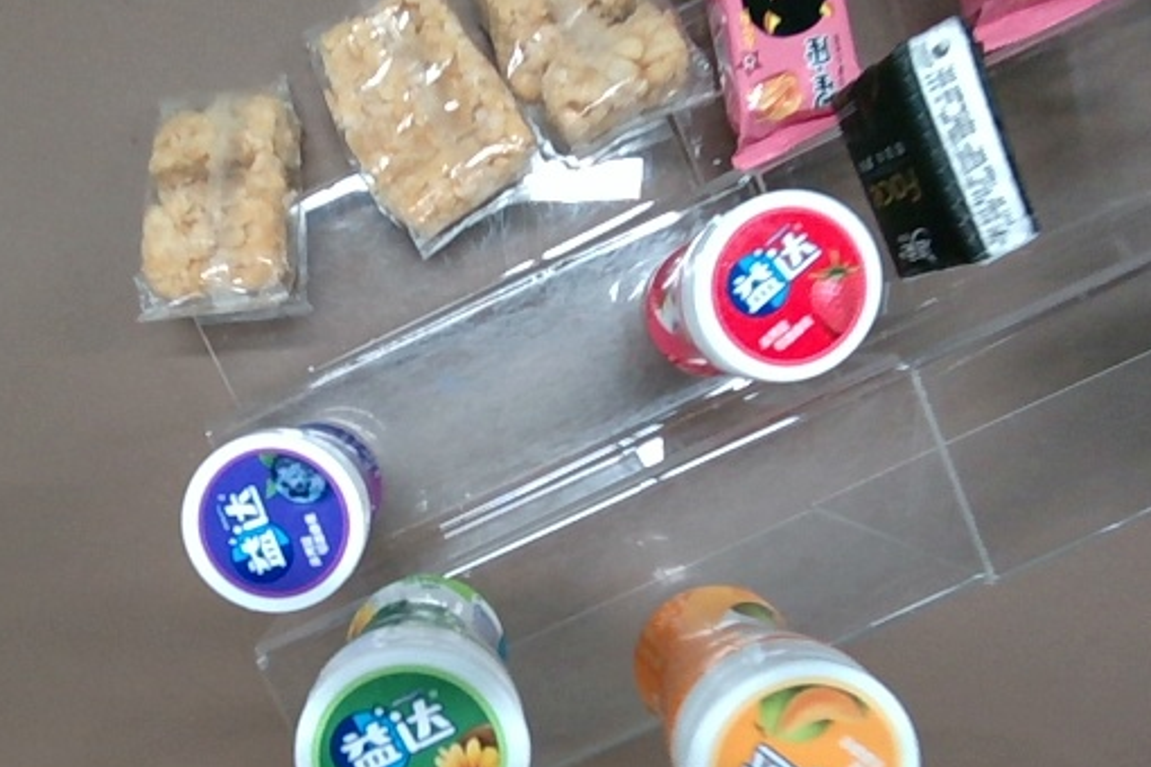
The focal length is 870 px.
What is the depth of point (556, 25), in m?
0.365
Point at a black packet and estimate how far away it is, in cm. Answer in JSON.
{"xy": [919, 122], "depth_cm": 27.1}
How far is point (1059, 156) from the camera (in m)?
0.402
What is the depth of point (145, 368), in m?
0.422
